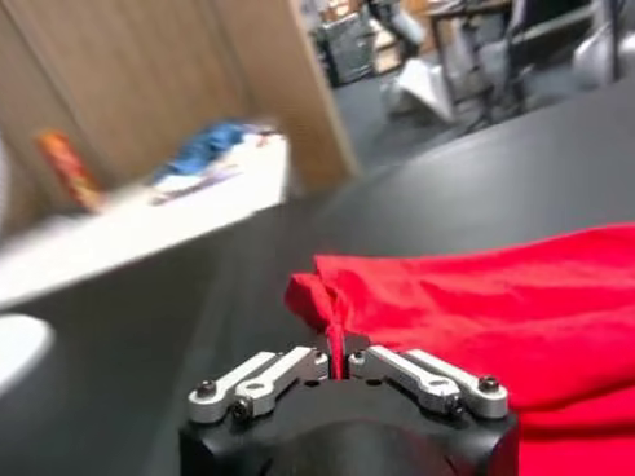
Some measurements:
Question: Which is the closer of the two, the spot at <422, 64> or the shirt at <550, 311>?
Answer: shirt at <550, 311>

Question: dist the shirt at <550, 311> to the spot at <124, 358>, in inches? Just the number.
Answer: 14.2

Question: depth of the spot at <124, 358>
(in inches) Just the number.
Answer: 15.7

